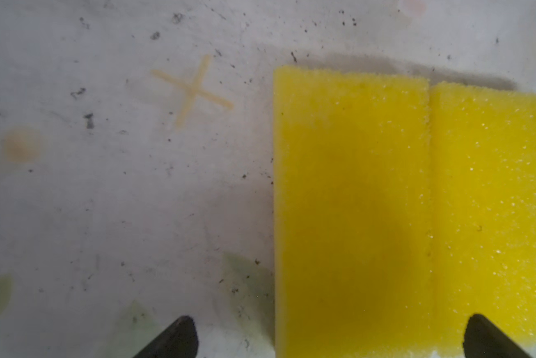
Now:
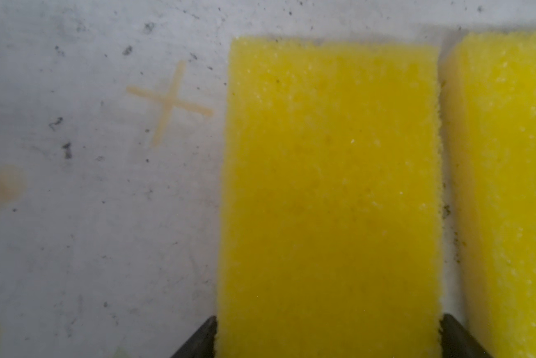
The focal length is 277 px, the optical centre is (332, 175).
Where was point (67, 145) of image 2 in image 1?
[89, 115]
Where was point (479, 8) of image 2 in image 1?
[448, 57]
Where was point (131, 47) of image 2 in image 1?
[158, 33]
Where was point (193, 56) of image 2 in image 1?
[218, 53]
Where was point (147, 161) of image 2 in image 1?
[169, 141]
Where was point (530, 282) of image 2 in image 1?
[461, 262]
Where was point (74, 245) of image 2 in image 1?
[93, 209]
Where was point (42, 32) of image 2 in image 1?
[66, 1]
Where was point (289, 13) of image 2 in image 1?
[305, 31]
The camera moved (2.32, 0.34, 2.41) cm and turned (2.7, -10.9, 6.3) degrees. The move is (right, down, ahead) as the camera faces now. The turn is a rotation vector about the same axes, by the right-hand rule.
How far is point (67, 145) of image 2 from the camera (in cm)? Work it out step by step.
Same point in image 1: (89, 115)
Lens distortion: small
With the camera's turn undone = (89, 115) rotated by (-2.7, 10.9, -6.3) degrees = (167, 156)
Disparity in x = 167 - 67 = 100 px
Pixels from centre = 167 - 332 = -165 px
Depth = (focal length * move right - pixels from centre * move ahead) / disparity = (277 * 2.32 - (-165) * 2.41) / 100 = (642.64 - (-397.65)) / 100 = 1040.29 / 100 = 10.4 cm
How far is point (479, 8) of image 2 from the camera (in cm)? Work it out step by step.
Same point in image 1: (448, 57)
Lens distortion: small, but non-square pixels can throw off triangulation
Estimated depth: about 11.6 cm
